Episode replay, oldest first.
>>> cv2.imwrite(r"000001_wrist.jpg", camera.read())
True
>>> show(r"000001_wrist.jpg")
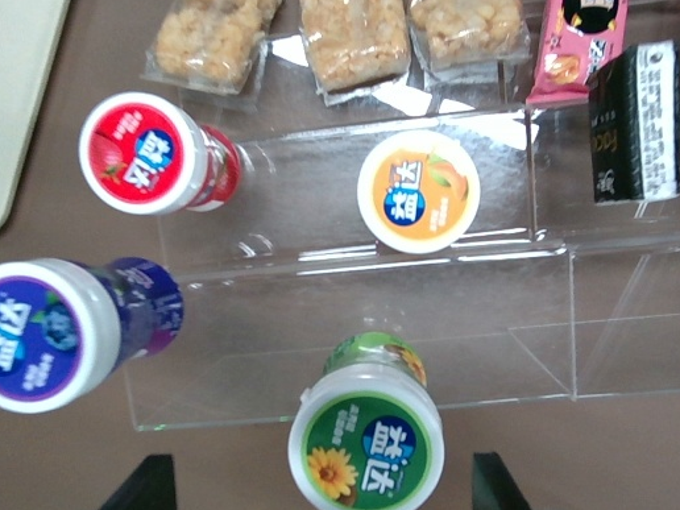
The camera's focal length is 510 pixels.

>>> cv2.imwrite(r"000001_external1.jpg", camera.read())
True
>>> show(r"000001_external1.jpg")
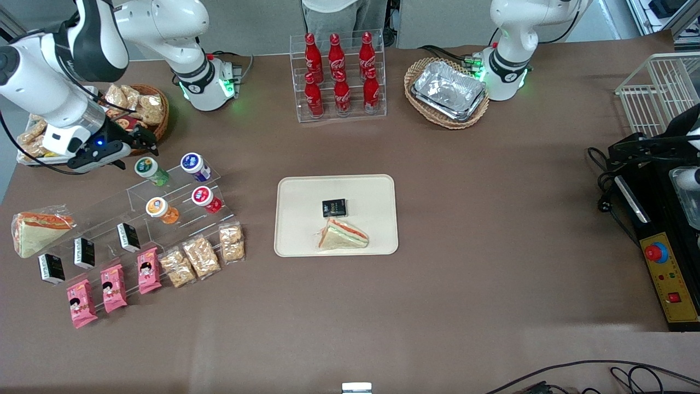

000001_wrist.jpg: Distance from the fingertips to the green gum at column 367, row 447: 2.3 cm.
